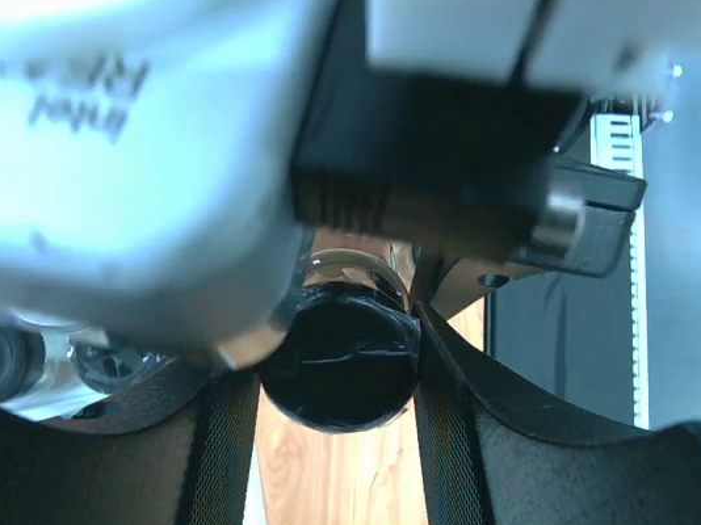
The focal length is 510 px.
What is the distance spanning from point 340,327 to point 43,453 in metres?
0.088

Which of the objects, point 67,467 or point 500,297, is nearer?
point 67,467

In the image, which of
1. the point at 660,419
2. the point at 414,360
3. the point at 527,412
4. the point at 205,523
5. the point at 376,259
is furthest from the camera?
the point at 660,419

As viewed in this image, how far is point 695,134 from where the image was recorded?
45.2cm

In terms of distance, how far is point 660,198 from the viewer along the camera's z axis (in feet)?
1.466

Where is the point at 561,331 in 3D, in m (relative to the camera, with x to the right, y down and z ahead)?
(0.177, 0.058, 0.434)

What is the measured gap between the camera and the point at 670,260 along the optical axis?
442mm

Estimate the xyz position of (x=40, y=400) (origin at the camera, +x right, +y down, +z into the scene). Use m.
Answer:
(-0.222, 0.099, 0.361)

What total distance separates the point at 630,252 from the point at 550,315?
90 mm

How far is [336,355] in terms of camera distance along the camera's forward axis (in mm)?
106

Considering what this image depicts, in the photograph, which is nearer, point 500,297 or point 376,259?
point 376,259

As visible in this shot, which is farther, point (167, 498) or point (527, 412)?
point (527, 412)

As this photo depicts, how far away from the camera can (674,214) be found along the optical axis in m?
0.446

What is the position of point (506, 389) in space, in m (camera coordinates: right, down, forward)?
(0.027, 0.022, 0.089)

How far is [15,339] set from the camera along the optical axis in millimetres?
316

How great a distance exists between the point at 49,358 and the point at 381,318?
0.308 metres

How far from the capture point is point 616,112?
456 millimetres

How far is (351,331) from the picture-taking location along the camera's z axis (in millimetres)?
119

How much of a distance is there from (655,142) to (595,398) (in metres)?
0.230

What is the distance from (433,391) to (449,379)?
0.013 m

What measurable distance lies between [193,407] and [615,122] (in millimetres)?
477

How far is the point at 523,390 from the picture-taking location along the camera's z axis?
88 millimetres

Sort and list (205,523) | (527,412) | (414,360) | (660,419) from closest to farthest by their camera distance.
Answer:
(205,523)
(527,412)
(414,360)
(660,419)
